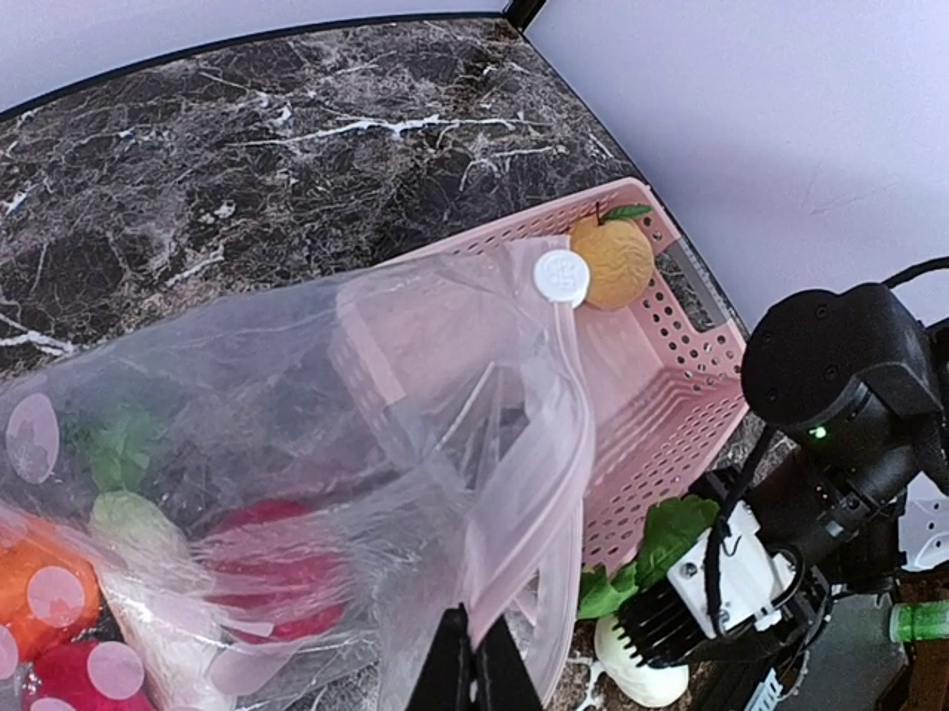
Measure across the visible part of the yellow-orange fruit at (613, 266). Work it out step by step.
Real span: about 7.8 cm
Edges: (609, 211), (617, 309)
Span in pixels = sqrt((617 - 609)^2 + (309 - 211)^2) = 98 px
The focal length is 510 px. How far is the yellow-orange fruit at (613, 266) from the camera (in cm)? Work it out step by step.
Distance = focal length * real span / span in pixels = 510 * 7.8 / 98 = 40.6 cm
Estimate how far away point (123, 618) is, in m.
0.183
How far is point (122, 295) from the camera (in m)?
0.265
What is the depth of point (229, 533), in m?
0.233
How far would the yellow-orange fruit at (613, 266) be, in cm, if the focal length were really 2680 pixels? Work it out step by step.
Distance = focal length * real span / span in pixels = 2680 * 7.8 / 98 = 213.3 cm
